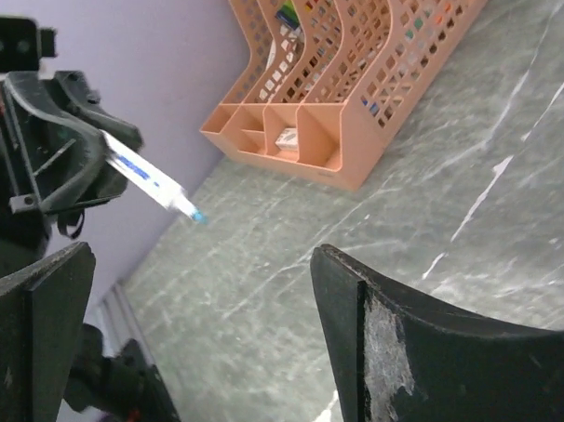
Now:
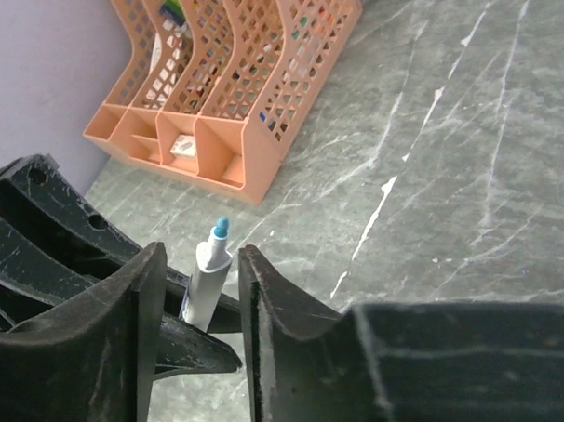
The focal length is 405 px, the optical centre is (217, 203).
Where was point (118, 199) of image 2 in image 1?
[226, 191]
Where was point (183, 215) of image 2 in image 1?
[282, 203]
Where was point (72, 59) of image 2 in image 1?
[197, 66]
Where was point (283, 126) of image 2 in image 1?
[387, 113]
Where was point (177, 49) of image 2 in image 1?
[290, 52]
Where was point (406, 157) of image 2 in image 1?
[526, 136]
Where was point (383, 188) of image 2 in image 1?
[496, 168]
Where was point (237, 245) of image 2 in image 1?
[330, 230]
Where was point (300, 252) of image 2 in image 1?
[394, 234]
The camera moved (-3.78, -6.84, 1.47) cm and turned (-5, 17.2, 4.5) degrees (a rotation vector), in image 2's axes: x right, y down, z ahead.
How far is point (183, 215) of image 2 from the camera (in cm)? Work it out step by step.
Same point in image 1: (282, 203)
Lens distortion: small
Without the rotation = (282, 203) rotated by (5, -17.2, -4.5) degrees = (158, 167)
Shift in y = 167 - 215 = -48 px
Pixels from centre = 167 - 203 = -36 px
Depth = (focal length * move down - pixels from centre * move ahead) / shift = (405 * (-6.84) - (-36) * 1.47) / (-48) = (-2770.2 - (-52.92)) / (-48) = -2717.28 / (-48) = 56.6 cm
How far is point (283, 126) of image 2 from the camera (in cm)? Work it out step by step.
Same point in image 1: (387, 113)
Lens distortion: small
Without the rotation = (387, 113) rotated by (5, -17.2, -4.5) degrees = (250, 75)
Shift in y = 75 - 126 = -51 px
Pixels from centre = 75 - 203 = -128 px
Depth = (focal length * move down - pixels from centre * move ahead) / shift = (405 * (-6.84) - (-128) * 1.47) / (-51) = (-2770.2 - (-188.16)) / (-51) = -2582.04 / (-51) = 50.6 cm
